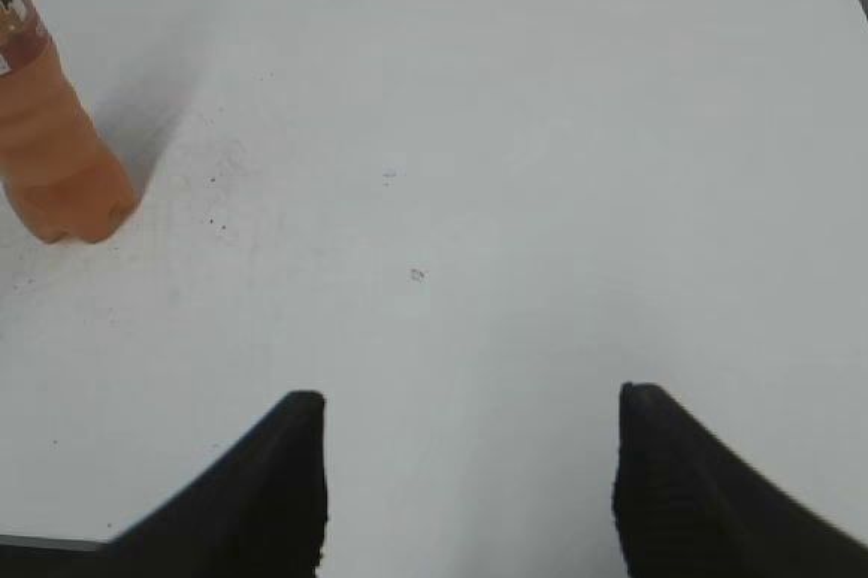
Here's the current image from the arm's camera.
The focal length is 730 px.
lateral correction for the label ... 20.3 cm left
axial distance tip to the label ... 26.6 cm
